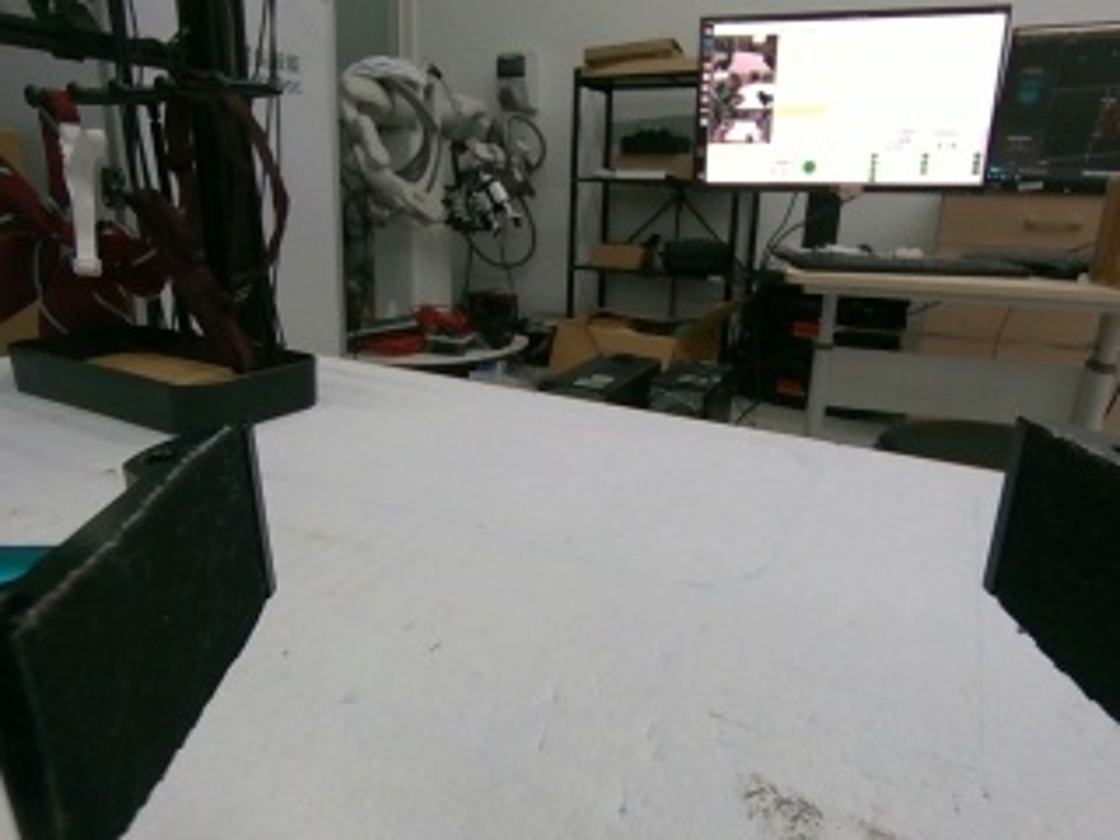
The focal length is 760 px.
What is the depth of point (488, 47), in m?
3.308
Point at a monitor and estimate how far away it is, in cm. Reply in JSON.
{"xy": [848, 96], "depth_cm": 158.6}
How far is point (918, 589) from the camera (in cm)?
27.4
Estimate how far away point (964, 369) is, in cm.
172.4
